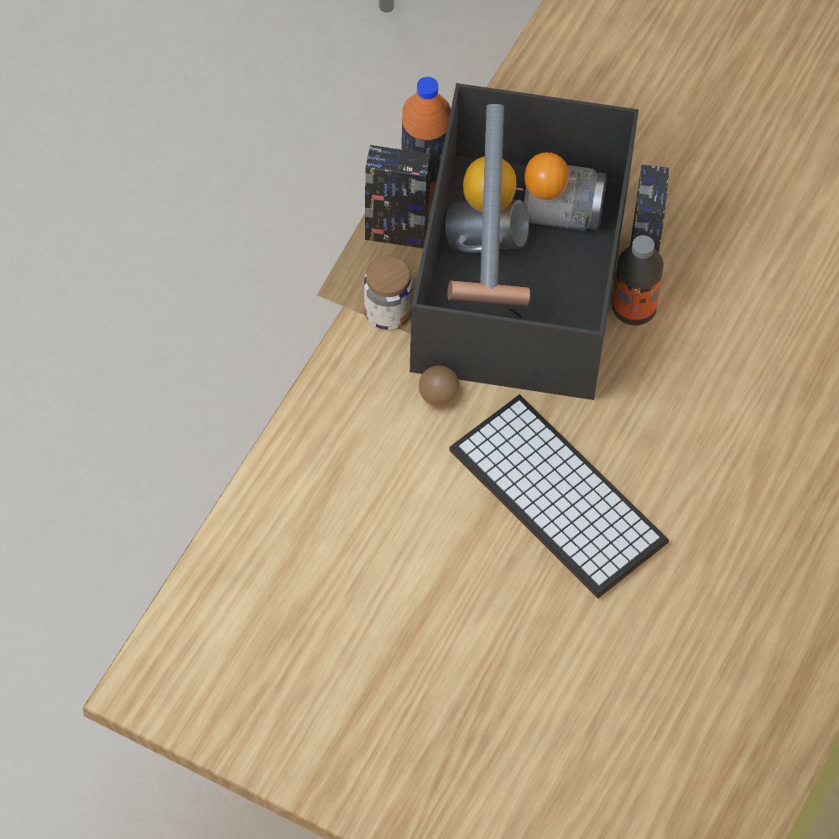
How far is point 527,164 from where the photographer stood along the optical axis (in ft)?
14.304

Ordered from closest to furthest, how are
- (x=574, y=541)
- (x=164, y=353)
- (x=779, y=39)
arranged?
1. (x=574, y=541)
2. (x=779, y=39)
3. (x=164, y=353)

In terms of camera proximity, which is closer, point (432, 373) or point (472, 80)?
point (432, 373)

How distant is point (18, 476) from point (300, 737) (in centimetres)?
123.0

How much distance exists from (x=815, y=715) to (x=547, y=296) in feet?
2.393

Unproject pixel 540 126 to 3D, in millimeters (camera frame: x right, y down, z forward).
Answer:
(173, -418, 4276)

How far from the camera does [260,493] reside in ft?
13.397

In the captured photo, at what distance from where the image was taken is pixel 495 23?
5471 mm

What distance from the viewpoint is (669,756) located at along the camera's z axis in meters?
3.897

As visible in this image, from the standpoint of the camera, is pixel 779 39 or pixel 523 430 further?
pixel 779 39

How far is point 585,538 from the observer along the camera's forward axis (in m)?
4.039

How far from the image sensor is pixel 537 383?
4156 mm

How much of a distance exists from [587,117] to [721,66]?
0.326m

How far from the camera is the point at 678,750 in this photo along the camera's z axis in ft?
12.801

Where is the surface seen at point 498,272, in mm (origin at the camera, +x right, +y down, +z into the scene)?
(113, -210, 4269)

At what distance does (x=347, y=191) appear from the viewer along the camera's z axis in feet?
17.312

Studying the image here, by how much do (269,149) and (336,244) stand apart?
0.235m
